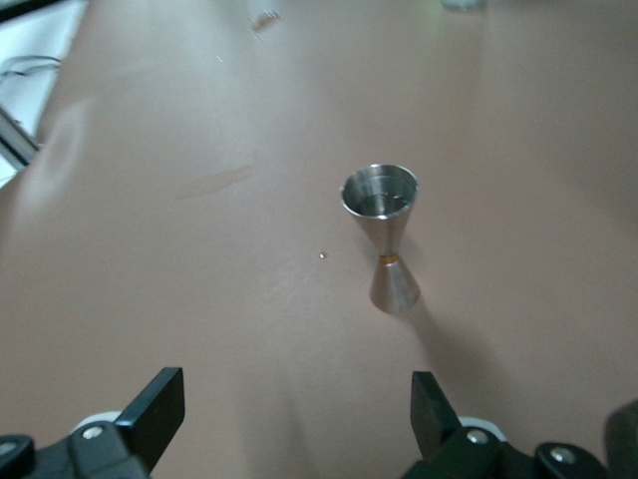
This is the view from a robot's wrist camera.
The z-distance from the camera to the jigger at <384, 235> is twenty-four centimetres.
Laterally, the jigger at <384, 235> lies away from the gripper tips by five centimetres right.
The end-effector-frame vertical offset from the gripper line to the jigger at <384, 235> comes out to six centimetres up.
